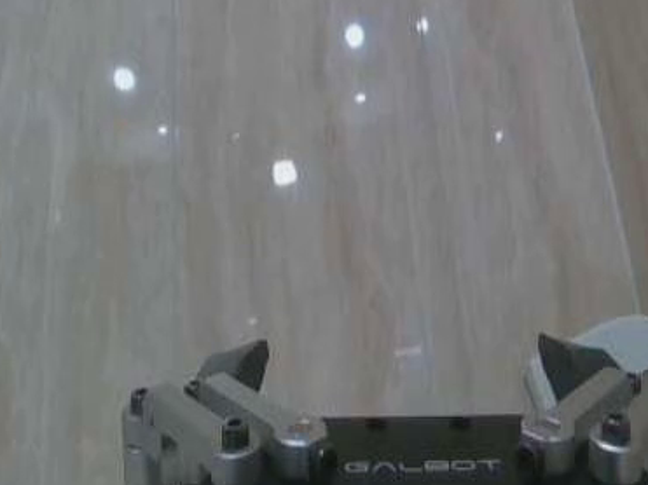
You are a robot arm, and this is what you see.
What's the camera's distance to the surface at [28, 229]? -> ~63.4 centimetres
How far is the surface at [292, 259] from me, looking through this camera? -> ~55.7 centimetres
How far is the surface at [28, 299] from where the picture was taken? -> ~60.8 centimetres
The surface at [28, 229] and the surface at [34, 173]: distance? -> ~5.1 centimetres
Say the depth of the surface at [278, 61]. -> ~63.0 centimetres
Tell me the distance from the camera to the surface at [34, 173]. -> ~65.4 centimetres
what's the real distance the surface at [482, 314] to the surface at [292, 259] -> ~18.5 centimetres
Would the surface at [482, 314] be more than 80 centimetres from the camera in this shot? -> Nope
